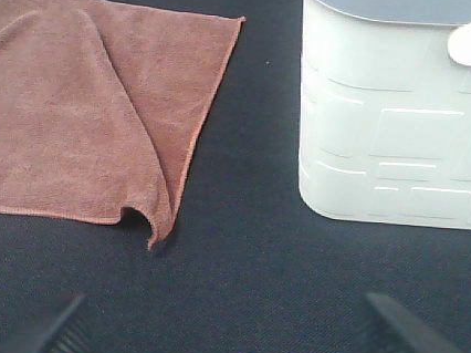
Query: Which way should the end effector shift to line up with the white bin at (x=437, y=59), left or right?
Result: With the gripper as reference, the white bin at (x=437, y=59) sits to the right.
Query: How far to go forward till I'm level with the white bin at (x=437, y=59)? A rough figure will do.
Result: Looking down the gripper's axis, the fingertips are behind the white bin at (x=437, y=59) by 19 centimetres.
Query: How far must I translate sideways so my jaws align with the brown cloth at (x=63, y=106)? A rough figure will do.
Result: With respect to the gripper tips, the lateral displacement of the brown cloth is 14 centimetres left.
Query: Tell me the along-axis distance from the gripper's tips to the brown cloth. A rough figure will do.
Result: Only counting the approach direction, the brown cloth is forward of the fingertip plane by 42 centimetres.
